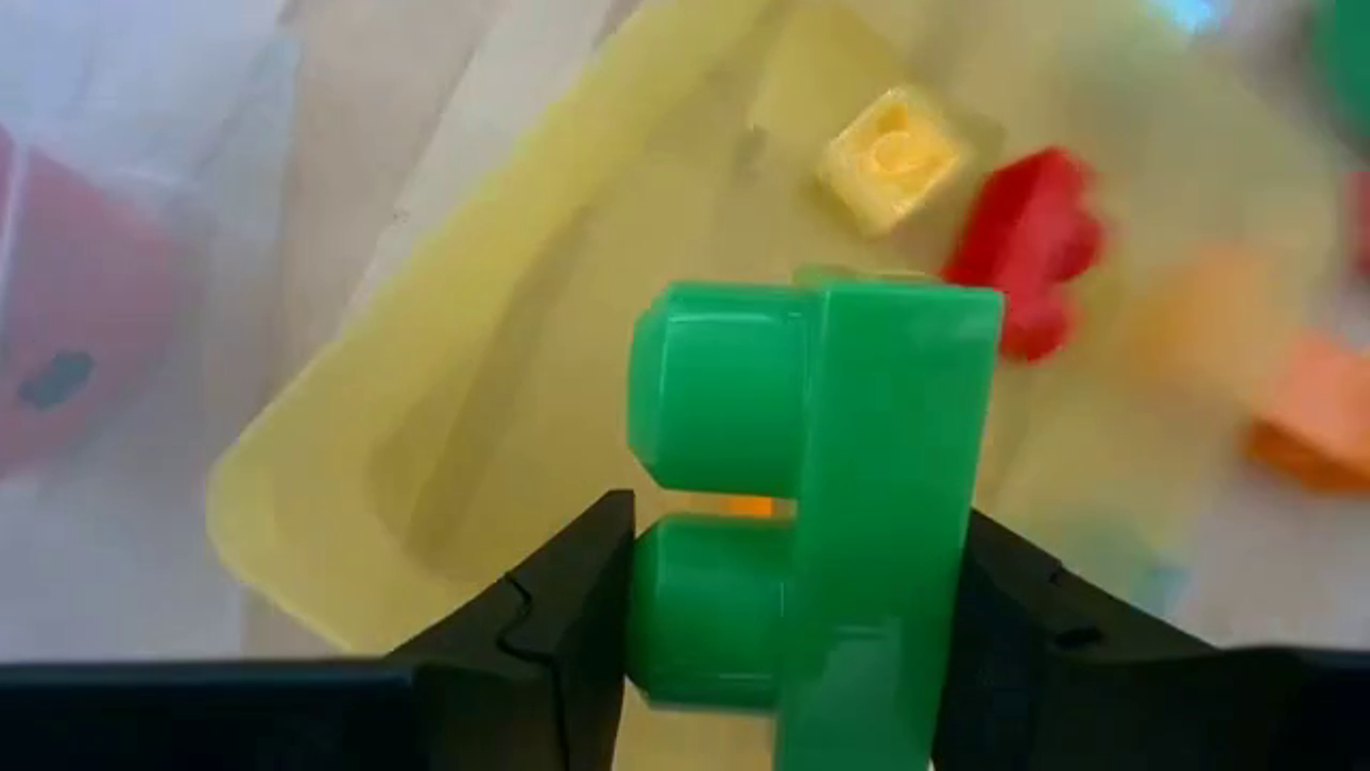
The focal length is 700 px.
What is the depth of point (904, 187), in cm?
22.1
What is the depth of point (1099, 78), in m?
0.266
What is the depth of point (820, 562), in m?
0.077
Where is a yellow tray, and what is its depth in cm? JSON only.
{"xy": [435, 446], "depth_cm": 20.6}
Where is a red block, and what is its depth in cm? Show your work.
Pixel: (1030, 247)
Endpoints: (969, 222), (1077, 273)
Apparent span = √((1077 − 969)² + (273 − 222)²) = 119 px
Actual span ≈ 3.8 cm
Depth = focal length × actual span / apparent span = 700 × 3.8 / 119 = 22.4 cm
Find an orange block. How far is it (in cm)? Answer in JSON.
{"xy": [1311, 431], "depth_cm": 22.9}
